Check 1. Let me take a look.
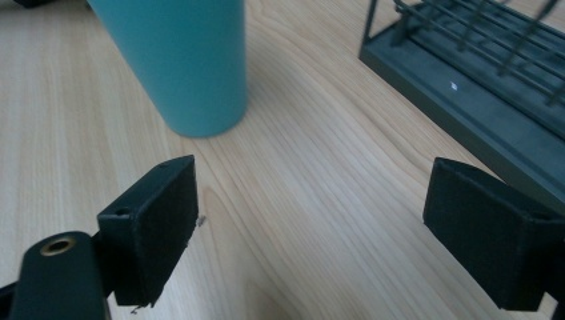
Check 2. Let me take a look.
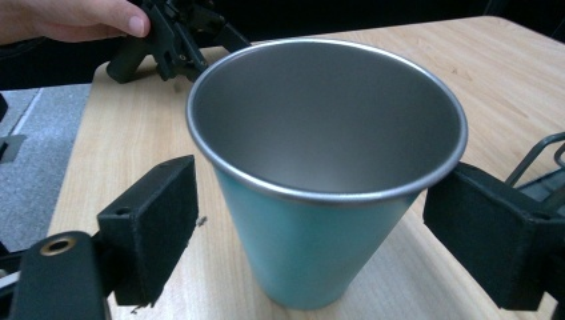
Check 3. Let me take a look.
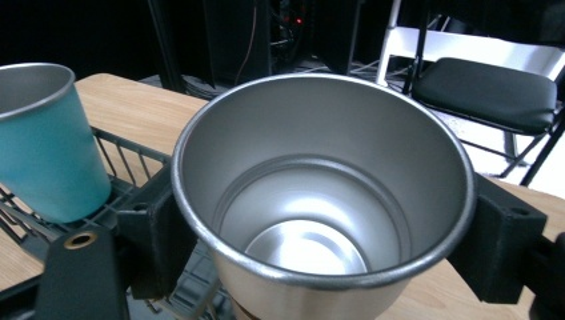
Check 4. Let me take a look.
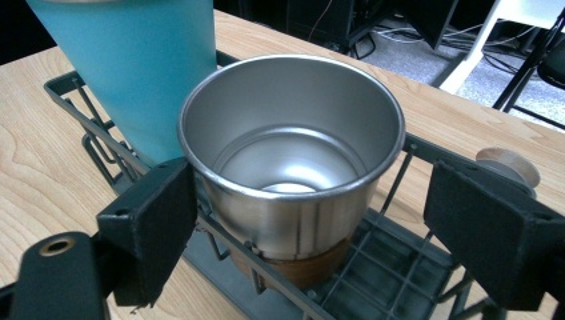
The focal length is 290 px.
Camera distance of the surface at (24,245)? 8.1 in
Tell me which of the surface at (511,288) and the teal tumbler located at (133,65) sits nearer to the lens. the surface at (511,288)
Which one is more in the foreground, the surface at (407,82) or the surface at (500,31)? the surface at (407,82)
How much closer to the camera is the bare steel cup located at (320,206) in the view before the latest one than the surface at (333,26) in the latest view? 50.8 in
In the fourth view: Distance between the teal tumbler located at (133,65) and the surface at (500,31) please 80.9 in
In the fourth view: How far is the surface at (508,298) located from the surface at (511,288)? 0.1 in
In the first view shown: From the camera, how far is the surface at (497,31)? 7.9 in
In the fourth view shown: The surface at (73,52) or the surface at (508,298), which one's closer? the surface at (508,298)
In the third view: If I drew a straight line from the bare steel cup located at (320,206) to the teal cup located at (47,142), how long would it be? 7.6 in
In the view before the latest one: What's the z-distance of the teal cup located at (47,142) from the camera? 7.8 in
